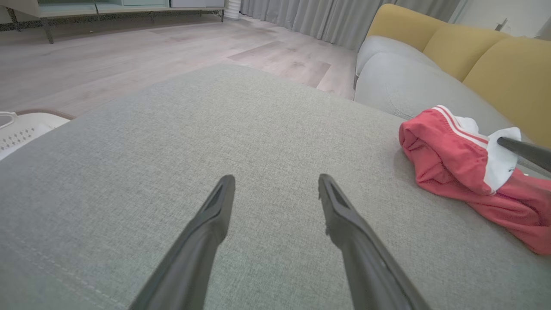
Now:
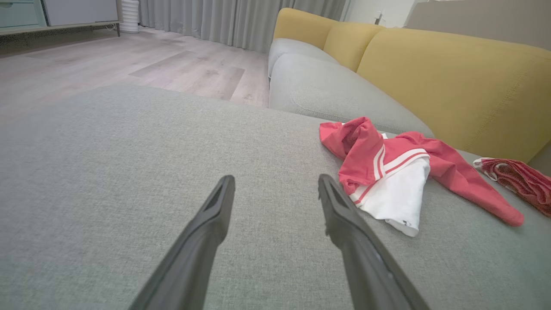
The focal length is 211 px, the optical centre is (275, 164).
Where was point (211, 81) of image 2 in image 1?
[297, 72]
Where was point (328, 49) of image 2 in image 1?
[429, 52]
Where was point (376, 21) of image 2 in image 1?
[497, 27]
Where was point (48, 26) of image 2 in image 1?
[170, 7]
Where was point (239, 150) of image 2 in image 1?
[350, 141]
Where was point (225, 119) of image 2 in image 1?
[333, 109]
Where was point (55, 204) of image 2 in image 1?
[202, 154]
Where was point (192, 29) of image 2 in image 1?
[285, 20]
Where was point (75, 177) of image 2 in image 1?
[216, 135]
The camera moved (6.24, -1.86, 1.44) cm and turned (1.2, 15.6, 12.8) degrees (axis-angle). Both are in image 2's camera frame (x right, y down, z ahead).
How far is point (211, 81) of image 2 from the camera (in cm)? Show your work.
Match in image 1: (297, 72)
Lens distortion: small
With the camera's turn undone = (297, 72) rotated by (-1.2, -15.6, -12.8) degrees = (219, 79)
Shift in x = 219 − 211 = 8 px, too small to triangulate
Depth by eye ≈ 168.0 cm
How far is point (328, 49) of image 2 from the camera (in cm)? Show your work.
Match in image 1: (429, 52)
Lens distortion: too large to triangulate
Depth by eye ≈ 232.2 cm
